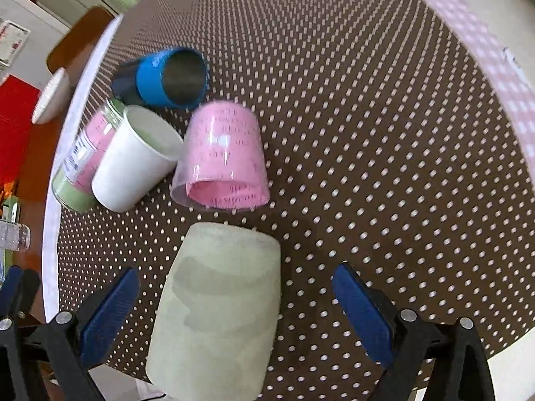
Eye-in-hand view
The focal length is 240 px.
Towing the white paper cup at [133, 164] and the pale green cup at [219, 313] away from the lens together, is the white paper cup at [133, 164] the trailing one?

no

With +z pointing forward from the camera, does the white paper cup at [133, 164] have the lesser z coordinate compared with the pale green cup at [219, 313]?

no

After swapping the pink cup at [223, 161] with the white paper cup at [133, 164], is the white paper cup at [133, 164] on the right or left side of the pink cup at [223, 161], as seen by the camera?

right

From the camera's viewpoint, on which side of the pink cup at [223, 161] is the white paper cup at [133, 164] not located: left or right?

right

